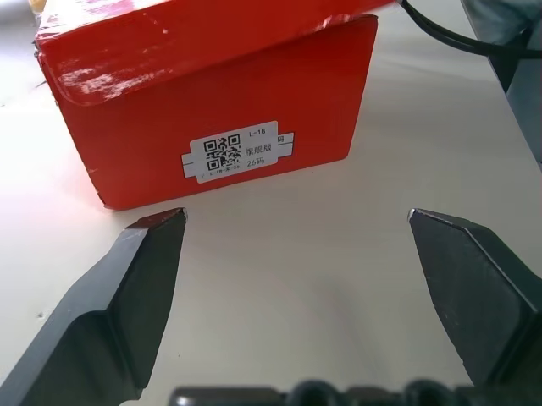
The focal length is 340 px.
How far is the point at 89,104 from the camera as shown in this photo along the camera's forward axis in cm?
11.3

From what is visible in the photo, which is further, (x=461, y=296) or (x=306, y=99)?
(x=306, y=99)

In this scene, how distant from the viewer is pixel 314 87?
148mm

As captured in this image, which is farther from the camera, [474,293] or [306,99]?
[306,99]

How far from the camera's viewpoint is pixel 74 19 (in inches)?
4.41

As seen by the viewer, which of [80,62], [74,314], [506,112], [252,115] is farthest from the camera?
[506,112]

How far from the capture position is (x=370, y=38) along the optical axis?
0.457 feet

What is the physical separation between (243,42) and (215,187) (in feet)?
0.253

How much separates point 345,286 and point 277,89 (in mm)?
87

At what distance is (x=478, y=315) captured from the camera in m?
0.071

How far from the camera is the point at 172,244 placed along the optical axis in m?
0.087

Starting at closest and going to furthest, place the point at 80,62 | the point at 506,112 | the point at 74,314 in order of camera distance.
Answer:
the point at 74,314
the point at 80,62
the point at 506,112

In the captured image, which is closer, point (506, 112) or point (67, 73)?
point (67, 73)

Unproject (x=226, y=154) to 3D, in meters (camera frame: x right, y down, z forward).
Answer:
(-0.021, -0.024, 0.159)

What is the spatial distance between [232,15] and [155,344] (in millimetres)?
102

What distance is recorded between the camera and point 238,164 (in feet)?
0.546

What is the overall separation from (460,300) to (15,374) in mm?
87

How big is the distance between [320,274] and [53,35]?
5.03 inches

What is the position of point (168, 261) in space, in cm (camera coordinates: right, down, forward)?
(-2.6, 1.4, 8.4)

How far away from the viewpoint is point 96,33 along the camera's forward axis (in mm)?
107

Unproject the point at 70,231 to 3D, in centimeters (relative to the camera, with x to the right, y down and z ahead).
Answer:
(-9.3, 1.3, 15.5)

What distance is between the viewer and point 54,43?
4.15 inches

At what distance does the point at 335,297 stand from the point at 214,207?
0.073 metres
